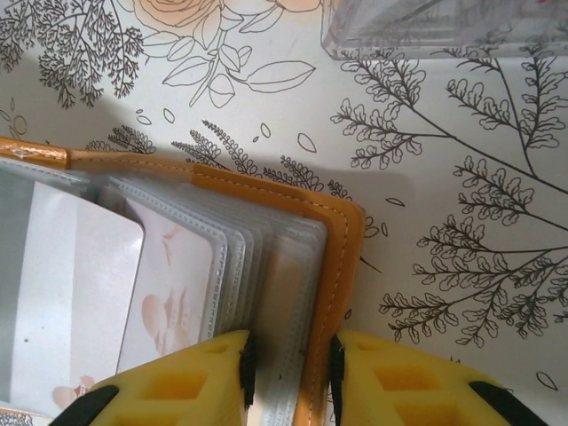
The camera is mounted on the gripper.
Question: Is the gripper located left or right of the white card at (170, 288) in the camera view?
Answer: right

Question: To reach the white card at (170, 288), does the card holder at (342, 216) need to go left or right, judging by the image?
Answer: left

Question: Considering only vertical motion in the image, which direction moves the gripper toward the white card at (170, 288)?
Answer: up

